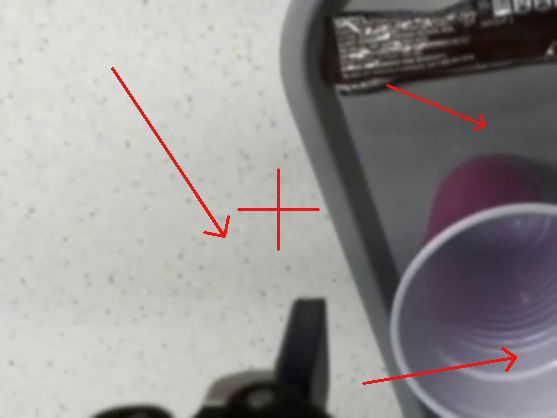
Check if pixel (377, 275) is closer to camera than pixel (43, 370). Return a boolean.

true

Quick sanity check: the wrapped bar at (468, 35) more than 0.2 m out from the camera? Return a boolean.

true

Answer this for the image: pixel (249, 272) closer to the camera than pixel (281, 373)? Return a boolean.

false

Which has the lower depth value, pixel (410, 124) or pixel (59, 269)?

Pixel (410, 124), by the look of it.

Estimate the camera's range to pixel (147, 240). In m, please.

Depth: 0.383 m.

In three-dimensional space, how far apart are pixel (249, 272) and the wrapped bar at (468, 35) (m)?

That's roughly 0.162 m.

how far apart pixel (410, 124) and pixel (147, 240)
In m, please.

0.147 m

